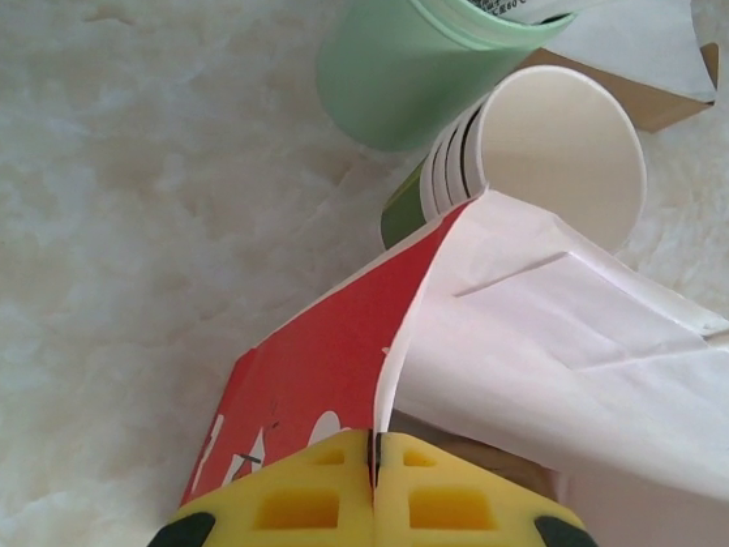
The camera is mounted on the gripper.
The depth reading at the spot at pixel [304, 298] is 0.33 m.
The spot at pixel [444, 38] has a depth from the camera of 0.24 m.
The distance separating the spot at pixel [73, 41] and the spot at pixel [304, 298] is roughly 0.21 m.
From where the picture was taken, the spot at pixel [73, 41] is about 0.31 m away.
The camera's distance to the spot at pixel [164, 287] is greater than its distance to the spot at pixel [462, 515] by 0.24 m.
